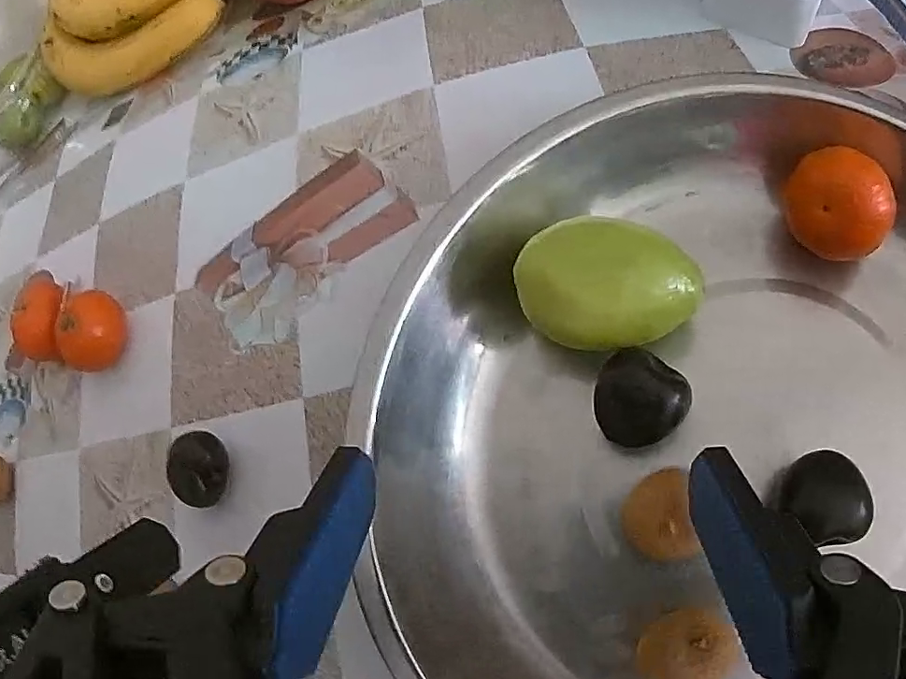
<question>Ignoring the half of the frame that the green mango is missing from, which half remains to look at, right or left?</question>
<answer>right</answer>
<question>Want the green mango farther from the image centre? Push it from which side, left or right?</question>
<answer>left</answer>
